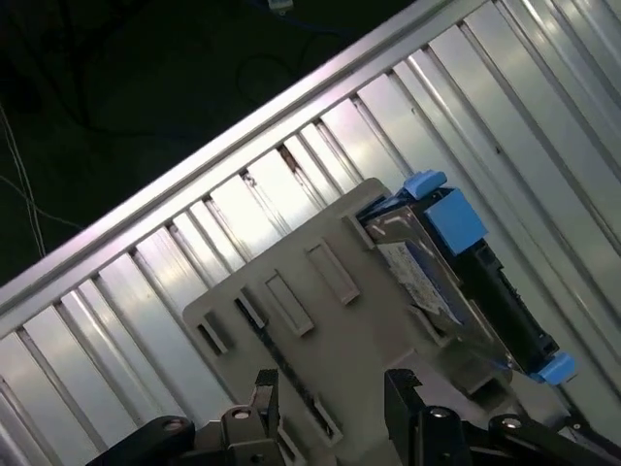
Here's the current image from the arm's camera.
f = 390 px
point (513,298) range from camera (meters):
0.19
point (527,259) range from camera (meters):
0.34
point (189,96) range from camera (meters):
1.18
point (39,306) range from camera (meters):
0.33
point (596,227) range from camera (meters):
0.34
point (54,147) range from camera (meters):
1.17
